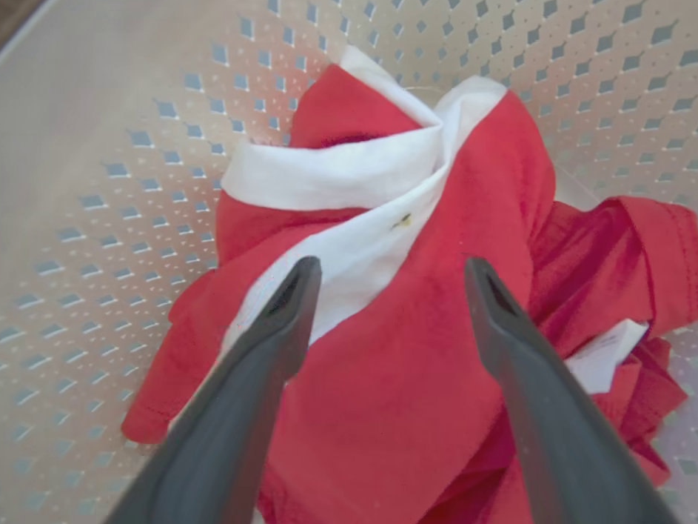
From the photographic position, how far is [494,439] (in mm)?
126

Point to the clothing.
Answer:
[418, 350]

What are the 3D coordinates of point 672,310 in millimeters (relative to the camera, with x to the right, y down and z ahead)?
(114, 17, 115)

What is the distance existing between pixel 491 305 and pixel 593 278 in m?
0.068

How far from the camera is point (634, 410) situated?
127 millimetres

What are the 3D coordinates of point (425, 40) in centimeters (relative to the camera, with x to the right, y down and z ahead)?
(3.4, -9.8, 15.1)

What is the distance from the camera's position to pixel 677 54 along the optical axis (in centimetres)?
10.8

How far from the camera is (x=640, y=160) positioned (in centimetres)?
14.4

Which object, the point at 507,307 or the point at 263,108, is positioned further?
the point at 263,108

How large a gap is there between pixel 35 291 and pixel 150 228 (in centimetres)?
3.8

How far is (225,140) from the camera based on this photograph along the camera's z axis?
13.6 centimetres

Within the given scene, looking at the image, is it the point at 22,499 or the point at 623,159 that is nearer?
the point at 22,499

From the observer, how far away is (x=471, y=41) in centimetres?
14.6

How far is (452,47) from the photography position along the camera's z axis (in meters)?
0.151

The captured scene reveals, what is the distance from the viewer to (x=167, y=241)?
5.62 inches

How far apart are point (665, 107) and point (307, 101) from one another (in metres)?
0.140

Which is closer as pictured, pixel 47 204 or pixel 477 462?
pixel 47 204

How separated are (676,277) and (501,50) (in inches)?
4.43
